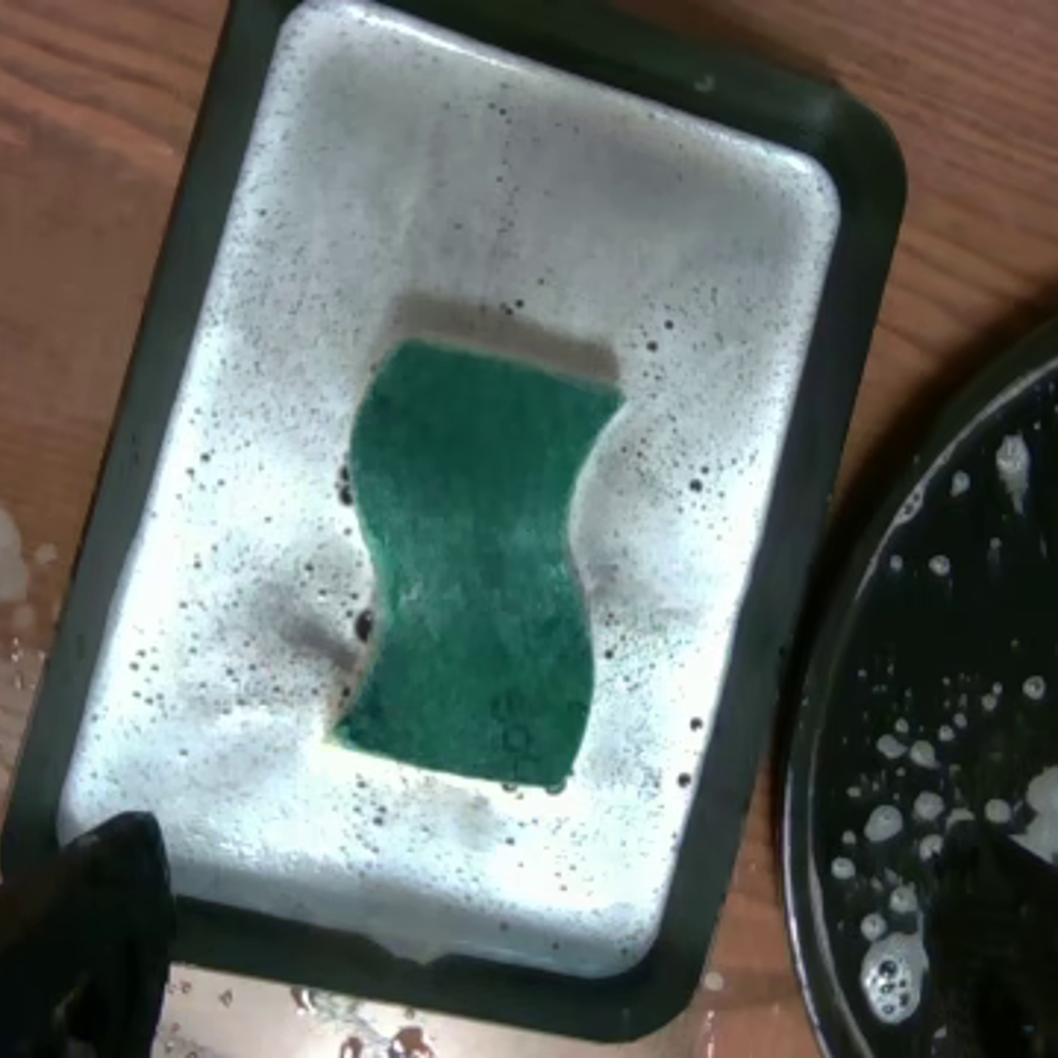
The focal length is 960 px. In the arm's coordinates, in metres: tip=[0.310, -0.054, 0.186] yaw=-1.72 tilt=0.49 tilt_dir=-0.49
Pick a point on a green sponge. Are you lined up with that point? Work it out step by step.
Green sponge: pixel (471, 559)
Going straight down, the gripper lands at: (435, 659)
Gap right in the picture ≈ 0.009 m
Gap up in the picture ≈ 0.027 m
Picture right, in the arm's axes = (cos(yaw), sin(yaw)) = (cos(-1.72), sin(-1.72)) = (-0.149, -0.989)
Picture up, in the arm's axes = (-sin(yaw), cos(yaw)) = (0.989, -0.149)
Move = gap right × picture right + gap up × picture up = 0.009 × (-0.149, -0.989) + 0.027 × (0.989, -0.149) = (0.025, -0.013) m
New position = tip + move = (0.310, -0.054) + (0.025, -0.013) = (0.335, -0.067) m
Length of the move = √(0.025² + (-0.013)²) = 0.028 m
Lined up (within 0.02 m)? 0.028 ≥ 0.02, so no
